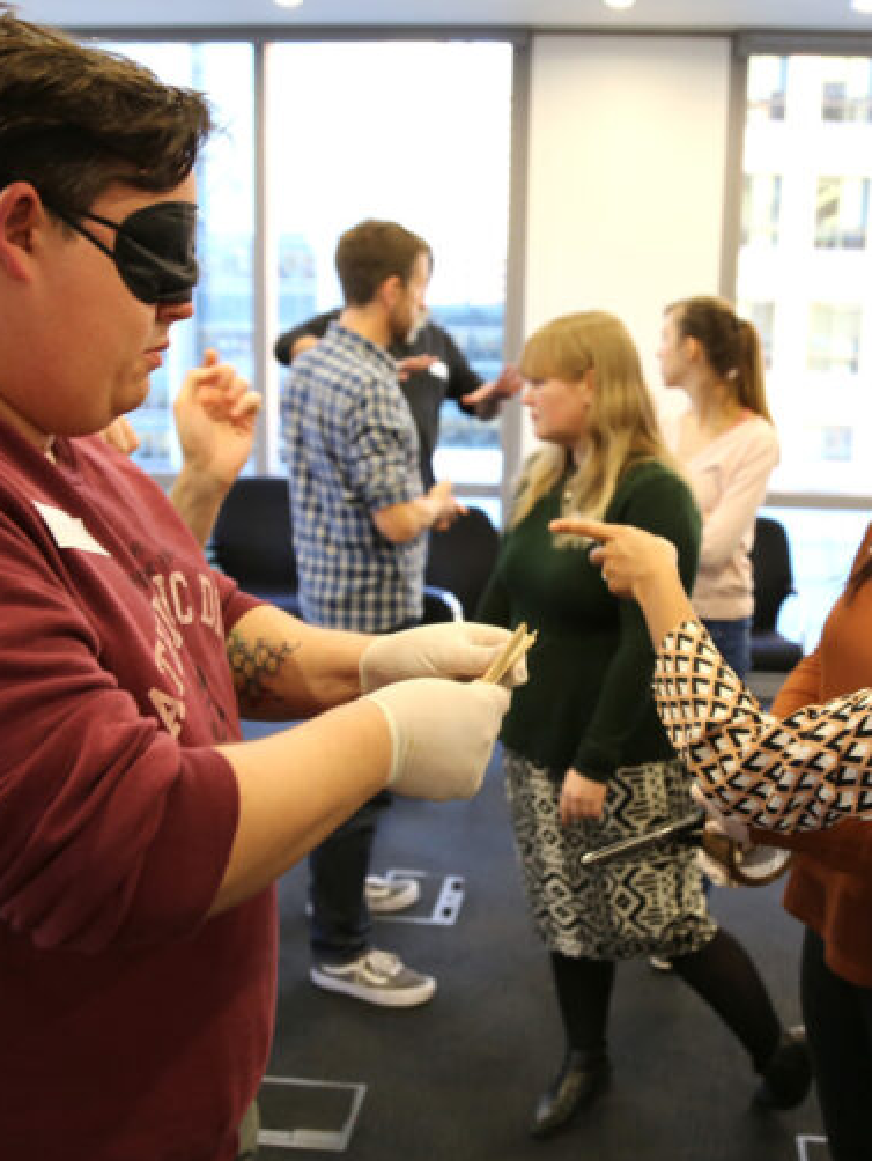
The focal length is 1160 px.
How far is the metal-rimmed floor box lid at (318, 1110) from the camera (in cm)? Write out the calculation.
Edge pixels: (260, 1098), (366, 1098)
True size: about 22.6 cm
Size in pixels = 366 - 260 = 106 px
Depth = focal length * true size / size in pixels = 1160 * 22.6 / 106 = 247.3 cm
